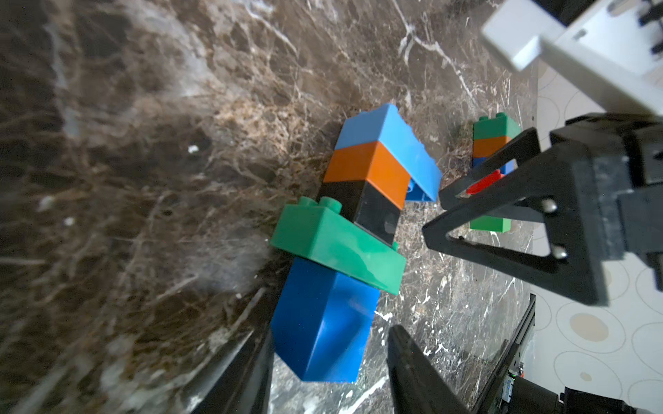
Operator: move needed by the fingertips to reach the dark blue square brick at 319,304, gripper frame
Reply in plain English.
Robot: Relative to the gripper's fingertips, the dark blue square brick at 319,304 is positioned 0.4 cm to the left, 1.4 cm up and 0.3 cm forward.
